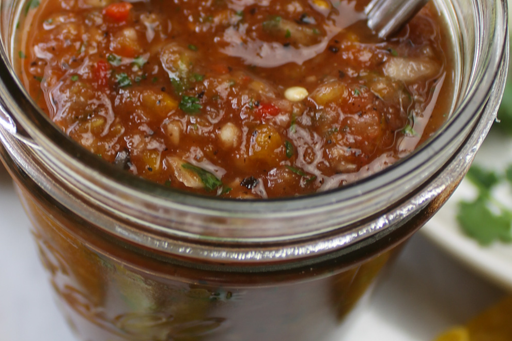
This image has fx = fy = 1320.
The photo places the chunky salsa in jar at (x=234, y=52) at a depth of 22.0 centimeters.
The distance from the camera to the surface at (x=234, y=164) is 20.7 centimeters.
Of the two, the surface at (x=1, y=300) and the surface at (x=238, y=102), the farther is the surface at (x=1, y=300).
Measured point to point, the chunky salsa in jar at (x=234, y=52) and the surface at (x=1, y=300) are 8.9 centimeters apart.
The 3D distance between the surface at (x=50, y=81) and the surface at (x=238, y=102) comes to 3.1 centimeters.
